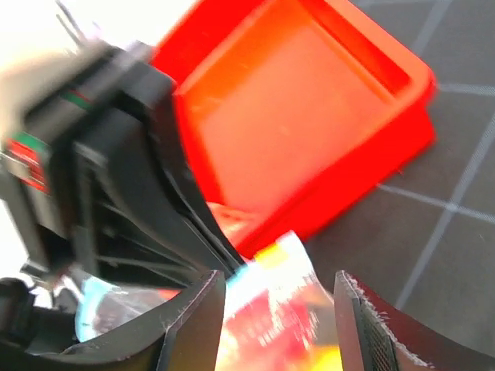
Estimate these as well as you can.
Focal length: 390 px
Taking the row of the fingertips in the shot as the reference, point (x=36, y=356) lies below it.
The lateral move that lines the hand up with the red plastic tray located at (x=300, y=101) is 1.9 cm right.
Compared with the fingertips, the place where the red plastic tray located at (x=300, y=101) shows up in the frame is higher.
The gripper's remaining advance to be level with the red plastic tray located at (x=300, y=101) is 33.6 cm.
